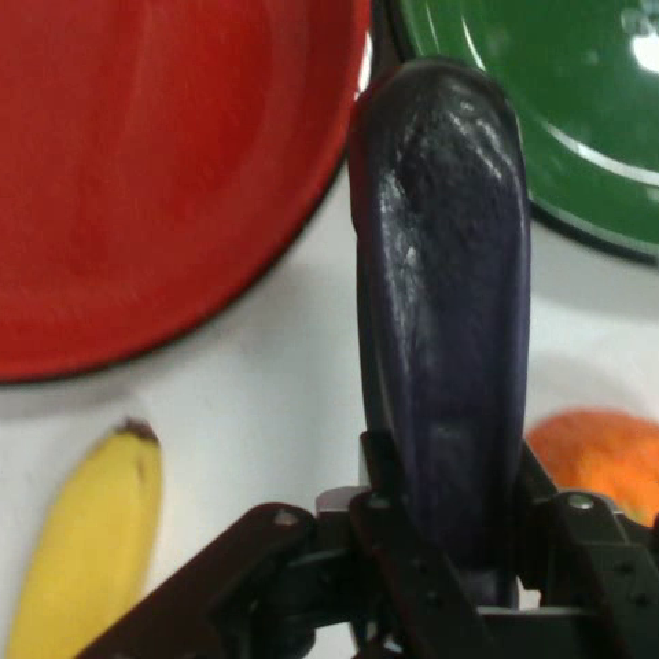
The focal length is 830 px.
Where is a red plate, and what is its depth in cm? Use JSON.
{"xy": [74, 177], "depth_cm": 29.9}
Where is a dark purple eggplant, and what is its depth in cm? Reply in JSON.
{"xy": [444, 315], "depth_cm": 15.0}
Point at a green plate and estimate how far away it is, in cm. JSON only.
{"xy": [608, 111], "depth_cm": 28.9}
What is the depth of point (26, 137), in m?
0.30
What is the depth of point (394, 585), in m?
0.11
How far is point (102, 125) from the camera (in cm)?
30.0
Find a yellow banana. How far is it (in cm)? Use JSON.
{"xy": [94, 541], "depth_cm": 26.7}
